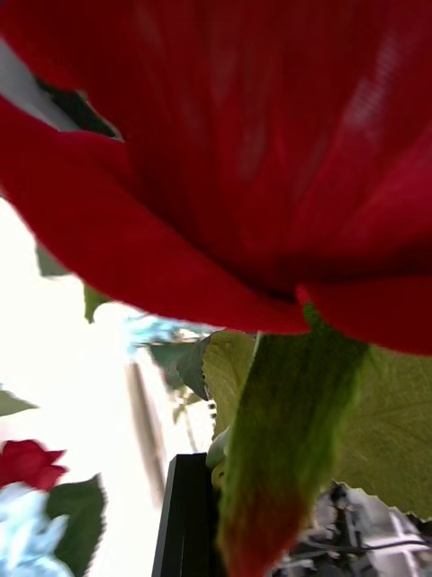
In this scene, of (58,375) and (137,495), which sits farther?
(137,495)

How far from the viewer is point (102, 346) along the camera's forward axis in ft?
2.181

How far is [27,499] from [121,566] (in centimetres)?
31.1

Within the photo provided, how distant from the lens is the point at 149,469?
2.229ft

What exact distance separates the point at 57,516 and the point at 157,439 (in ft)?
1.324

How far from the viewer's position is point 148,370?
0.764 meters

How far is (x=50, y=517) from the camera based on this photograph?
1.019 feet

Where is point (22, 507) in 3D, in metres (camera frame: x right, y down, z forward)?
(-0.167, 0.190, 0.304)

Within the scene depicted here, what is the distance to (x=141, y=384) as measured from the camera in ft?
2.435

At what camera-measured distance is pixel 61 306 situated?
1.927 ft

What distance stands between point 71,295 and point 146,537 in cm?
43.8

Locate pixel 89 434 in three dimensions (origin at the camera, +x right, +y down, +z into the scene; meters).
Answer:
(-0.195, 0.228, 0.550)

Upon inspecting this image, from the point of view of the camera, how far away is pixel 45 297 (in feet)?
1.823

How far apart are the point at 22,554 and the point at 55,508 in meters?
0.040

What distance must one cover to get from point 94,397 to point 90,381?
2.6 cm

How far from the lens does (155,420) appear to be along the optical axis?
2.328 ft

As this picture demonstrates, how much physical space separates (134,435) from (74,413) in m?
0.177

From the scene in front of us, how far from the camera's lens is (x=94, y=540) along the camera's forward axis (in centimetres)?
30.3

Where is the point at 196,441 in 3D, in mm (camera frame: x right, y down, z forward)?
(-46, 395, 913)
